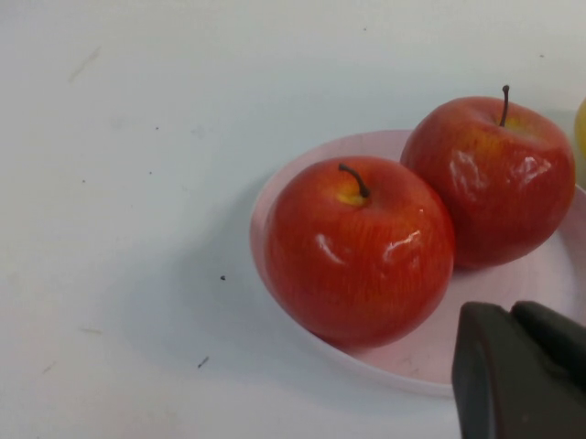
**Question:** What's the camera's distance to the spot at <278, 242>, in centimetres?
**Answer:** 21.9

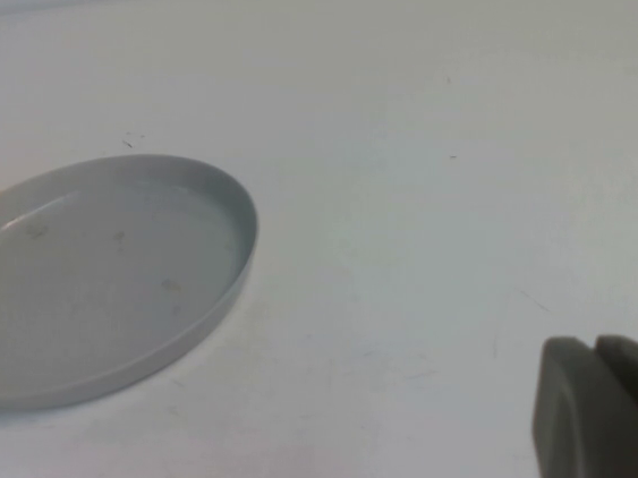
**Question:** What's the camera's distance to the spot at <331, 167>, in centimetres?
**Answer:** 42.8

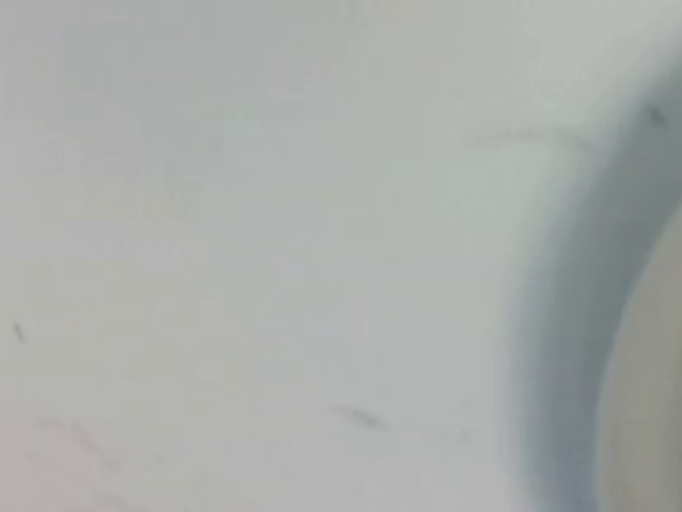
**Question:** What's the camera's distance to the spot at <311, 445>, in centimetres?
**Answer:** 32.3

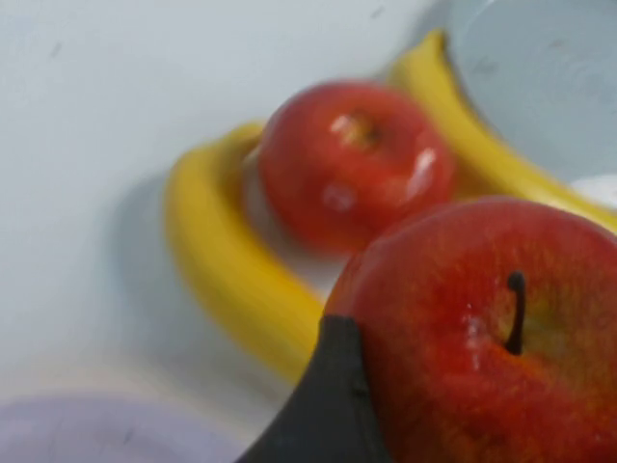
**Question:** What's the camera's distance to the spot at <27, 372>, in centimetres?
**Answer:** 23.9

